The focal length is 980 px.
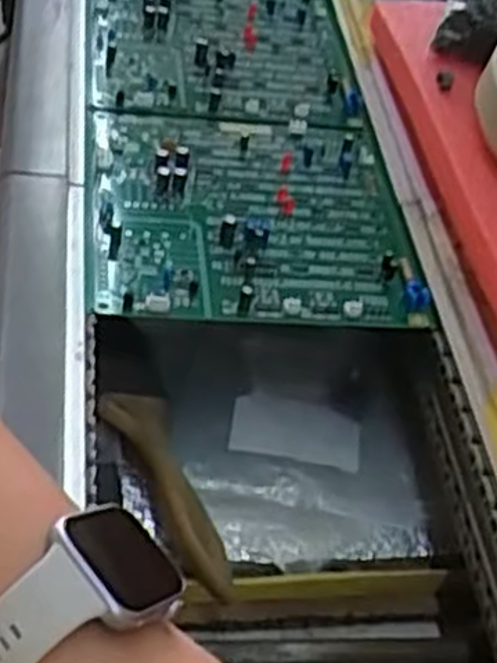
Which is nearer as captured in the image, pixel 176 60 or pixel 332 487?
pixel 332 487

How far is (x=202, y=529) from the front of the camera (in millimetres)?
481

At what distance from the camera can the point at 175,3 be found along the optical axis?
69.8cm

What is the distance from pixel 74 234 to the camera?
527 mm

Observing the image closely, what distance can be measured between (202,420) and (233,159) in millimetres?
162

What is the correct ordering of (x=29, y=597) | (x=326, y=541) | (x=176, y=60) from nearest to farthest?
(x=29, y=597) → (x=326, y=541) → (x=176, y=60)

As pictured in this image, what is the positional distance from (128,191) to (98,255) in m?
0.055

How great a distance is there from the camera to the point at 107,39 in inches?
25.57

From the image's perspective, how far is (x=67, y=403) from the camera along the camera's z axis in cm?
44.5

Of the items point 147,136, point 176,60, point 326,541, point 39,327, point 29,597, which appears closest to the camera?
point 29,597

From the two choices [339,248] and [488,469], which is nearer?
[488,469]

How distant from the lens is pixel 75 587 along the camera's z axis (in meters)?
0.261

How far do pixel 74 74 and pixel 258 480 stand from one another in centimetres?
27.6

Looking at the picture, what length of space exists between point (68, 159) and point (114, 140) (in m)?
0.040

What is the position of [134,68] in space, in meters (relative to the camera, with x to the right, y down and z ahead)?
(-0.075, -0.174, 0.646)

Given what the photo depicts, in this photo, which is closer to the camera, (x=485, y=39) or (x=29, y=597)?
(x=29, y=597)

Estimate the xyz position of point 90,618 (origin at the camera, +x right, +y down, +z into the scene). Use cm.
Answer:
(-4.2, 7.7, 26.0)

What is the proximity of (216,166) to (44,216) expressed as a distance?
0.384ft

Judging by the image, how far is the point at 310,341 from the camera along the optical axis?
603 millimetres

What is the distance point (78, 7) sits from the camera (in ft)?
2.109

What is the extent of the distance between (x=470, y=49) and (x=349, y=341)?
208 millimetres

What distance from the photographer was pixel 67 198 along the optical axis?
21.29 inches

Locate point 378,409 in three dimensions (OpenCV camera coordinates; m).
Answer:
(0.077, 0.046, 0.590)
